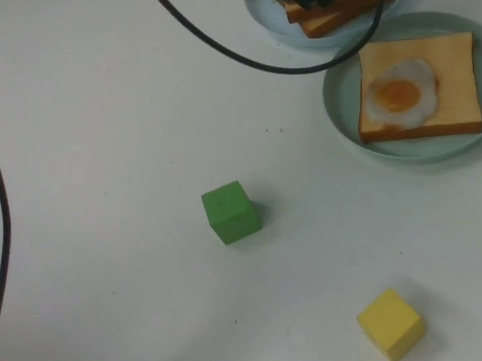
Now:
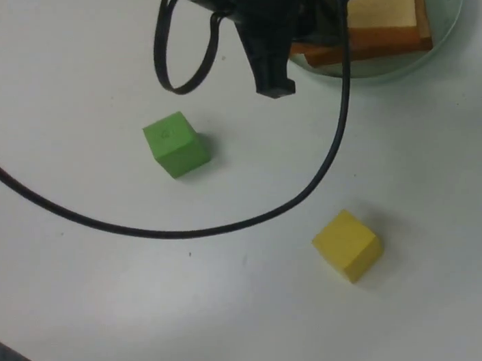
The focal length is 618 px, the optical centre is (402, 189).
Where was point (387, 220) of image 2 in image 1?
[431, 301]
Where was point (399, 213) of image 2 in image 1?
[443, 294]
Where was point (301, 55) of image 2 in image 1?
[356, 132]
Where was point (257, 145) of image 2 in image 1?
[308, 216]
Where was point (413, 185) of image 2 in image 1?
[458, 267]
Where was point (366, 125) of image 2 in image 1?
[414, 204]
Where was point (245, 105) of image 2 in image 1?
[300, 176]
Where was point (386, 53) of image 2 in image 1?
[437, 134]
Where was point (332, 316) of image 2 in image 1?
out of view
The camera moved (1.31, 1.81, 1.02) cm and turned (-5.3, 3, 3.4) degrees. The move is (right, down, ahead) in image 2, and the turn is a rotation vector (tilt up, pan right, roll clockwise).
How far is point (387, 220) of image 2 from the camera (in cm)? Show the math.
In image 1: (431, 301)
Lens distortion: small
Corrected for the turn = (431, 301) rotated by (5.3, -3, -3.4) degrees = (403, 242)
Disparity in y = 242 - 220 = 22 px
Pixels from centre = 242 - 189 = 53 px
Depth = (focal length * move down - pixels from centre * move ahead) / disparity = (618 * 1.81 - 53 * 1.02) / 22 = (1118.58 - 54.06) / 22 = 1064.52 / 22 = 48.4 cm
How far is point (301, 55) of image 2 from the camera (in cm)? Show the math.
In image 1: (356, 132)
Lens distortion: small
Corrected for the turn = (356, 132) rotated by (5.3, -3, -3.4) degrees = (317, 77)
Disparity in y = 77 - 55 = 22 px
Pixels from centre = 77 - 189 = -112 px
Depth = (focal length * move down - pixels from centre * move ahead) / disparity = (618 * 1.81 - (-112) * 1.02) / 22 = (1118.58 - (-114.24)) / 22 = 1232.82 / 22 = 56.0 cm
